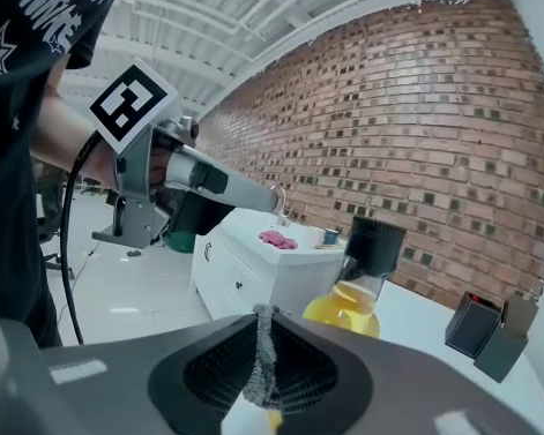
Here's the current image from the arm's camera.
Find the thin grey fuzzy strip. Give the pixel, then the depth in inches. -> column 262, row 362, 3.0 in
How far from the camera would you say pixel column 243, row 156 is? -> 70.2 in.
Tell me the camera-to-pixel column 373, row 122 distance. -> 30.6 in.
